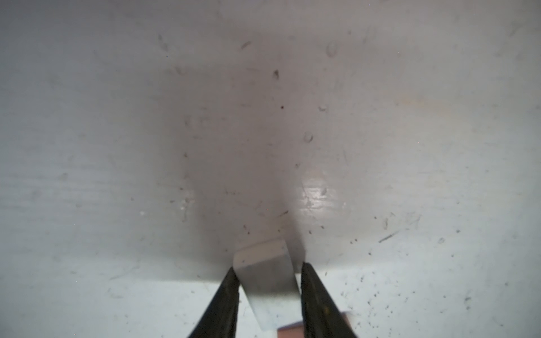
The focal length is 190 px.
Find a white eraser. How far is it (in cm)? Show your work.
Position in the image: (262, 263)
Opposite edges: (245, 293), (295, 277)
Span in pixels = √((295 − 245)² + (293 − 277)²) = 52 px
Real span ≈ 2.4 cm
Depth = focal length × real span ÷ span in pixels = 190 × 2.4 ÷ 52 = 8.8 cm
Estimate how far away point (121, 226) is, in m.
0.078
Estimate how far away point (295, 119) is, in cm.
6.8
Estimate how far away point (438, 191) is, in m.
0.084
